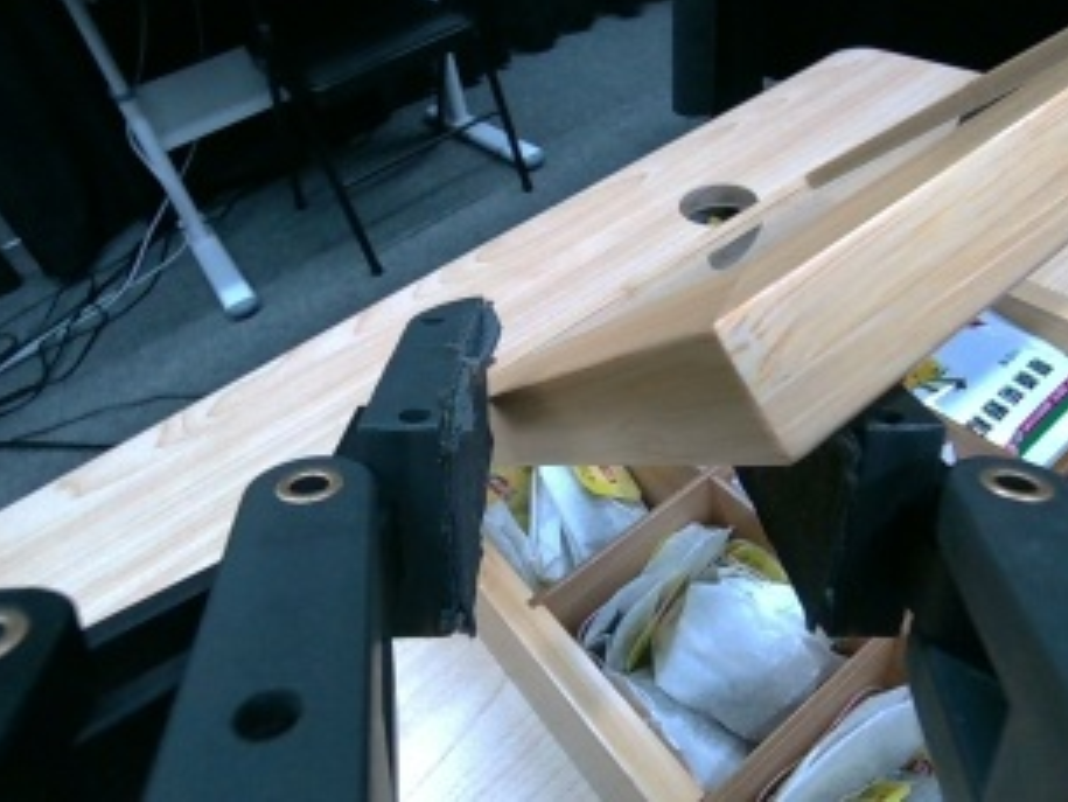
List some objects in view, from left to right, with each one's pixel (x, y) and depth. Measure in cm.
1. white printed packet: [593, 506], 26.0 cm
2. white printed packet: [737, 649], 20.8 cm

